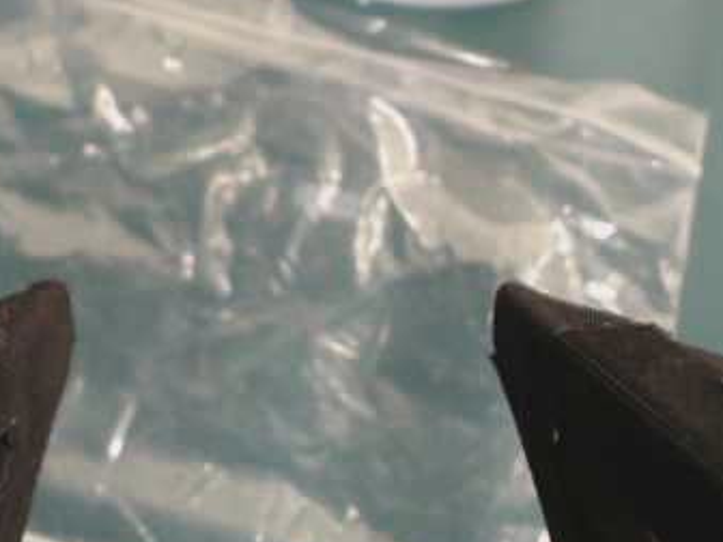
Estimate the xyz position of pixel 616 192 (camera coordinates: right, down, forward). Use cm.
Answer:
(7.2, -2.2, 39.0)

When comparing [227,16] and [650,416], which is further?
[227,16]

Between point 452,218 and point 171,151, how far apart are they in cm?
7.9

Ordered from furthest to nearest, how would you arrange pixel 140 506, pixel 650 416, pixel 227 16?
pixel 227 16 → pixel 140 506 → pixel 650 416

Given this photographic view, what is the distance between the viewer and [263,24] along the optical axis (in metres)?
0.396

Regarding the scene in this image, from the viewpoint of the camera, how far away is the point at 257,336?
13.59 inches

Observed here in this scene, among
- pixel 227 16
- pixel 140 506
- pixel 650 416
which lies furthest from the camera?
pixel 227 16

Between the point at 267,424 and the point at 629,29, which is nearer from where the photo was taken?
the point at 267,424

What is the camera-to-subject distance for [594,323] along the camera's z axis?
0.436 feet

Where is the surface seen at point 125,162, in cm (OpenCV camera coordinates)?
(-6.3, -2.9, 36.3)

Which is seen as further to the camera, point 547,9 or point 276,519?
point 547,9

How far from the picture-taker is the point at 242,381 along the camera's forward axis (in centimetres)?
33.8

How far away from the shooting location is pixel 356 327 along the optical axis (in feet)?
1.156

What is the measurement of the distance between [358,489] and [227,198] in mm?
86

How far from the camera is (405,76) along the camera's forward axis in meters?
0.397

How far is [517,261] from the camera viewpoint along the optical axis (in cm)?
37.1

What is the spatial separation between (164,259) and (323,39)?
89 millimetres

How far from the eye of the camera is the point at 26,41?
1.231 feet

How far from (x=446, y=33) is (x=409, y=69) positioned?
0.065 feet

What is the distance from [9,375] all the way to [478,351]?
239mm

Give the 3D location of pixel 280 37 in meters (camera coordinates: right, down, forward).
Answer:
(-0.023, -0.068, 0.395)

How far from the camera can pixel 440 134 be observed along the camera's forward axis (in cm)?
38.8
